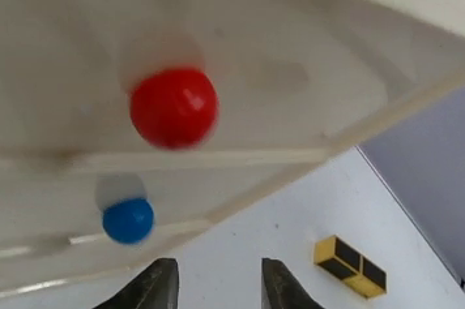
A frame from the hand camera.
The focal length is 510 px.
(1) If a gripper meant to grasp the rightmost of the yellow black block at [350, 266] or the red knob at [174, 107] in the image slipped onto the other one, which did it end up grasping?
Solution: the red knob
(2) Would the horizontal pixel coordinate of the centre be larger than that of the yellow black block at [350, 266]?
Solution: no
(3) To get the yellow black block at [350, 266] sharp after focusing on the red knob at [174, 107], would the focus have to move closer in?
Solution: no
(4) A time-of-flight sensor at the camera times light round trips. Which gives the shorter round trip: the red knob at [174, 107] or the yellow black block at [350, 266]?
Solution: the red knob
